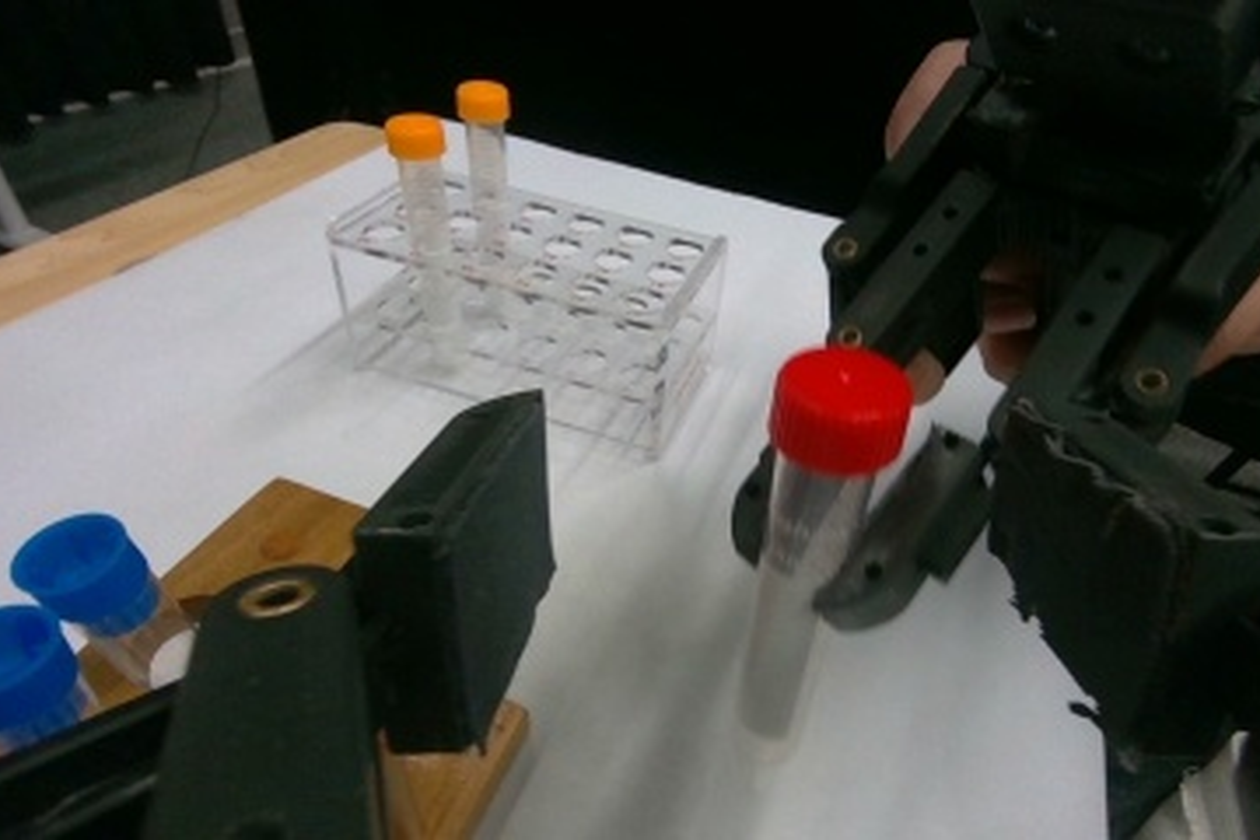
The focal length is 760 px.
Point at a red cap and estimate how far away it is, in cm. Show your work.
Location: (845, 397)
Endpoints: (774, 397), (904, 423)
Apparent span = √((904 - 774)² + (423 - 397)²) = 133 px
Real span ≈ 2.0 cm
Distance from the camera = focal length × real span / apparent span = 760 × 2.0 / 133 = 11.4 cm
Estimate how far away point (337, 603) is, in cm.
6.8
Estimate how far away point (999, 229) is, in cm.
17.0
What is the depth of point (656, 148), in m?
1.061
